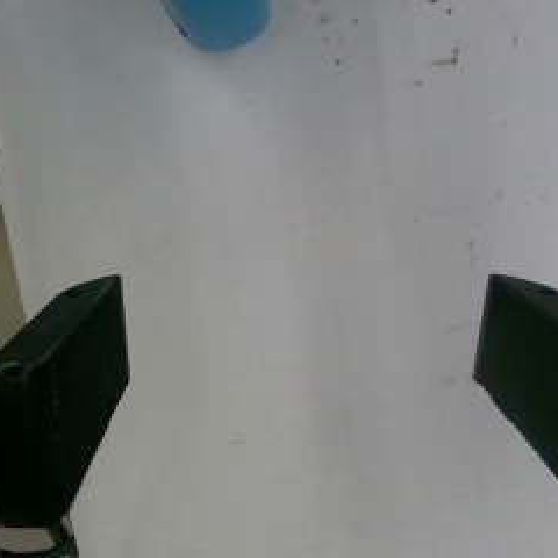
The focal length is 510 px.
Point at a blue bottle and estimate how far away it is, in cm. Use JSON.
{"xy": [219, 24], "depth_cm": 21.5}
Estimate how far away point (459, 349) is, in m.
0.26
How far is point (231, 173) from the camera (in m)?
0.26
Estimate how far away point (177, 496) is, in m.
0.27
